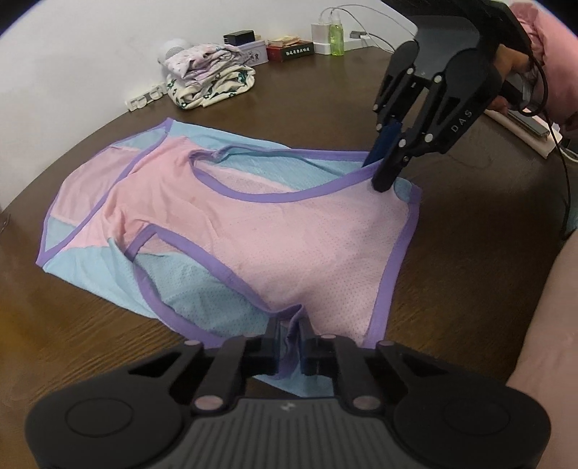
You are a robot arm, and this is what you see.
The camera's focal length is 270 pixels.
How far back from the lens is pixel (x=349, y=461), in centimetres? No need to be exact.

4 centimetres

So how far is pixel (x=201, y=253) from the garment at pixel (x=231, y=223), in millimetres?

37 millimetres

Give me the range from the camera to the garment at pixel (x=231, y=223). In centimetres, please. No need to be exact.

23 centimetres

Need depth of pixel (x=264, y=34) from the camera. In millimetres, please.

517 millimetres

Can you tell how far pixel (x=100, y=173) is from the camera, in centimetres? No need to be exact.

33 centimetres

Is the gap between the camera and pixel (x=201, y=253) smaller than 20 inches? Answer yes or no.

yes

